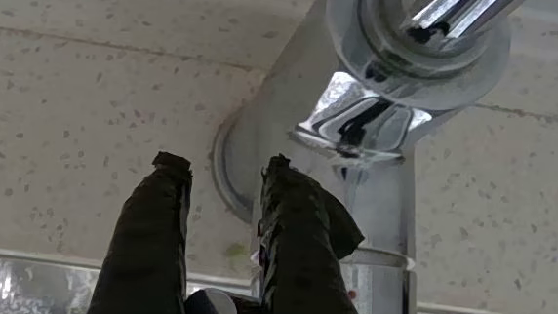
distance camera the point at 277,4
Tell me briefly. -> The point at 277,4 has a depth from the camera of 23.3cm.
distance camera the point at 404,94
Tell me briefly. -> The point at 404,94 has a depth from the camera of 15.0cm.
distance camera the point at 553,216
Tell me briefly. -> The point at 553,216 has a depth from the camera of 27.4cm.
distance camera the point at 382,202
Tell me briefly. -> The point at 382,202 has a depth from the camera of 17.4cm.
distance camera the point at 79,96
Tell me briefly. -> The point at 79,96 has a depth from the camera of 23.7cm.
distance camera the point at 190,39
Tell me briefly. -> The point at 190,39 has a depth from the camera of 24.3cm.
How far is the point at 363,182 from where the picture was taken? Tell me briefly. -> The range from the camera to the point at 363,182 is 17.3cm.
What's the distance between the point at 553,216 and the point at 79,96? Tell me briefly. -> The 3D distance between the point at 553,216 and the point at 79,96 comes to 19.1cm.
